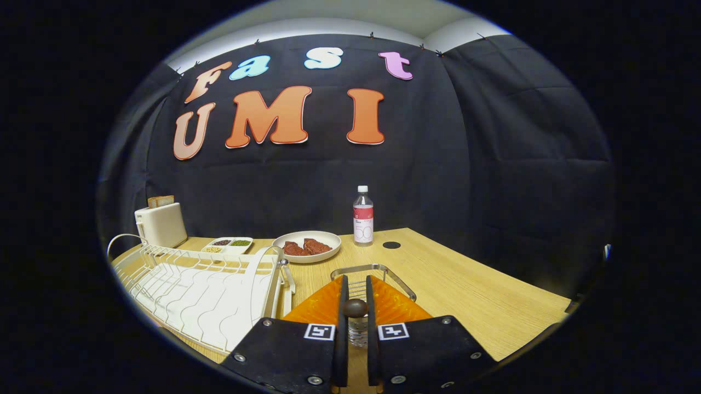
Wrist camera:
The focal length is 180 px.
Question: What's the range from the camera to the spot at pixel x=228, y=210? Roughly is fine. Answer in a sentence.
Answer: The spot at pixel x=228, y=210 lies at roughly 58 centimetres from the camera.

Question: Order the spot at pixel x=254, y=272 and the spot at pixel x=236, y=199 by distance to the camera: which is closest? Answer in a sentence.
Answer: In the depth comparison of the spot at pixel x=254, y=272 and the spot at pixel x=236, y=199, the closer one is the spot at pixel x=254, y=272.

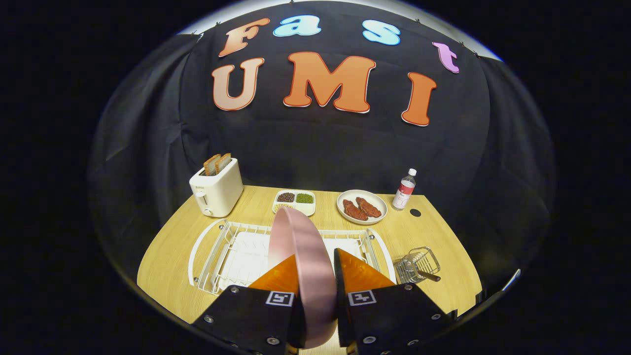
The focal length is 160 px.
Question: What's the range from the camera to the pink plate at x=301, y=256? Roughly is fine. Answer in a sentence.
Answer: The pink plate at x=301, y=256 lies at roughly 10 centimetres from the camera.

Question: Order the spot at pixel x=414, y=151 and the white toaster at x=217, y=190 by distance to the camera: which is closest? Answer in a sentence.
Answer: In the depth comparison of the spot at pixel x=414, y=151 and the white toaster at x=217, y=190, the closer one is the white toaster at x=217, y=190.

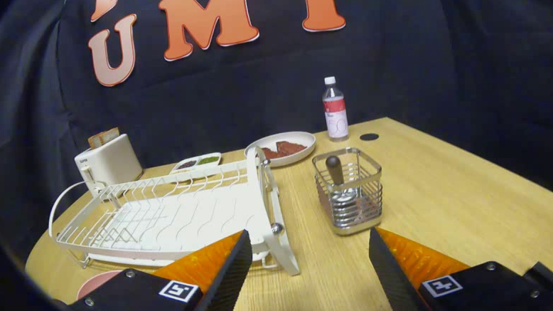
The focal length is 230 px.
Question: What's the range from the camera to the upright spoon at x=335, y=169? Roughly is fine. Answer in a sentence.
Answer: The upright spoon at x=335, y=169 lies at roughly 29 centimetres from the camera.

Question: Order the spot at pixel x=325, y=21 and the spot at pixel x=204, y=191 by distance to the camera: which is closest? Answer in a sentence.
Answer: In the depth comparison of the spot at pixel x=325, y=21 and the spot at pixel x=204, y=191, the closer one is the spot at pixel x=204, y=191.

